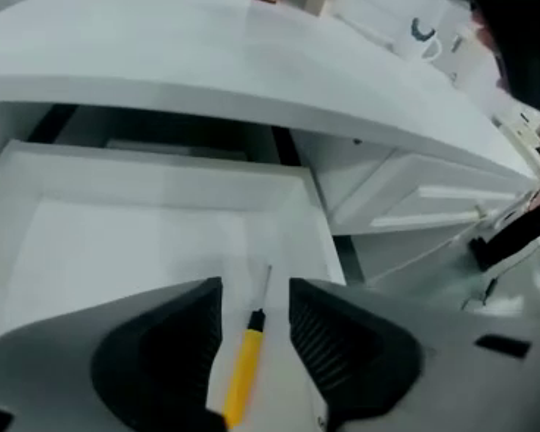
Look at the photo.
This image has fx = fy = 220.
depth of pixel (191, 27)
0.122 m.
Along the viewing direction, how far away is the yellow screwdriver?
0.196 m.
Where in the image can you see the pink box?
Pink box not found.
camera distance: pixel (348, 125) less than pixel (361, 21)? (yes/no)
Yes.
